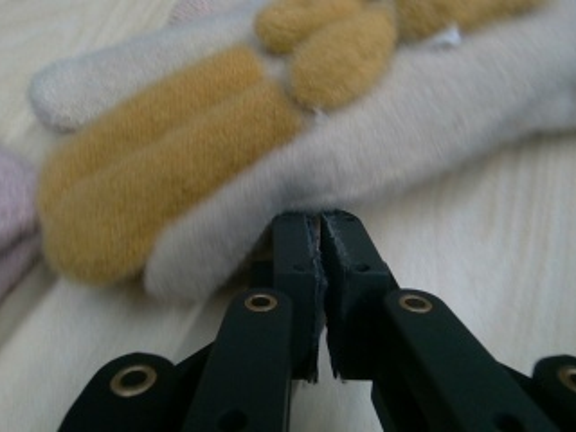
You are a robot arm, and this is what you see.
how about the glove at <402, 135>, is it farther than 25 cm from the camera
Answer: no
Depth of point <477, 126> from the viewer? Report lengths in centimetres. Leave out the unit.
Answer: 11.2
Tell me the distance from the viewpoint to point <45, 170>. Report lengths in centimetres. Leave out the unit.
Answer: 10.0
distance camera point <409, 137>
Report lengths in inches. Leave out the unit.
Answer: 4.2
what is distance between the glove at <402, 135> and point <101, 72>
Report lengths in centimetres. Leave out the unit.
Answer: 9.5
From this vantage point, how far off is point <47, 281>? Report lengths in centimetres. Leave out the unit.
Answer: 10.3
